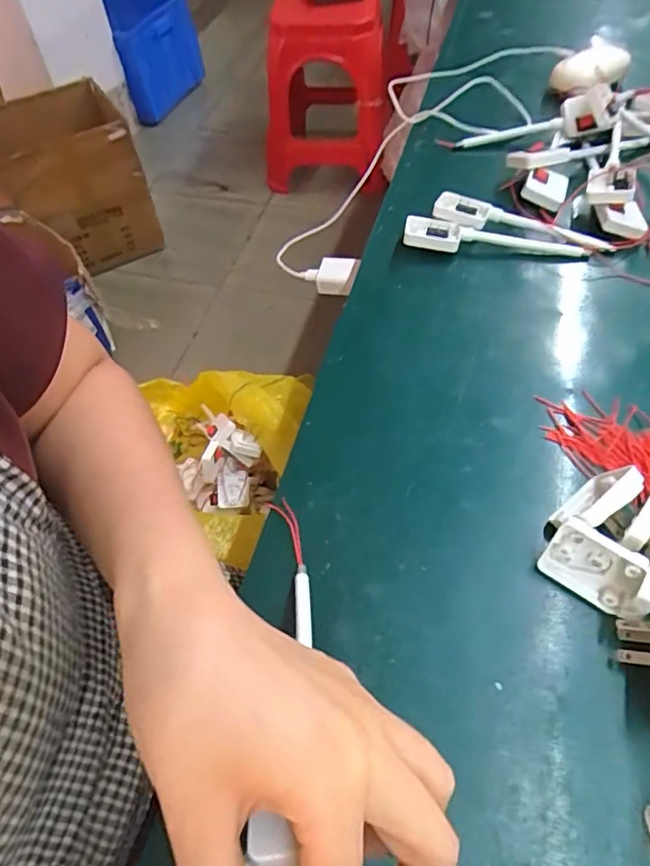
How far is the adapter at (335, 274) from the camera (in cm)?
58.8
